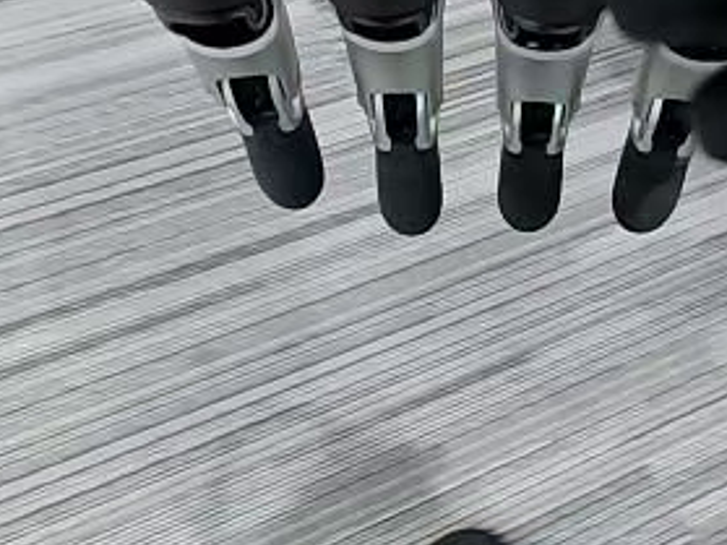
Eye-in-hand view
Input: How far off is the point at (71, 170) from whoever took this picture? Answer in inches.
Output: 24.7 in.
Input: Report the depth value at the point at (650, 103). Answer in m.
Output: 0.158 m.
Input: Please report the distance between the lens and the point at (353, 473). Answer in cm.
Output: 54.9 cm.
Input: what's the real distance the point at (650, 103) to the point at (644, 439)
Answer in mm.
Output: 461 mm.
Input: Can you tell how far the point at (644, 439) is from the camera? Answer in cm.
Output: 56.7 cm.
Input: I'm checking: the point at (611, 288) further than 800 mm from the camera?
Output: No.
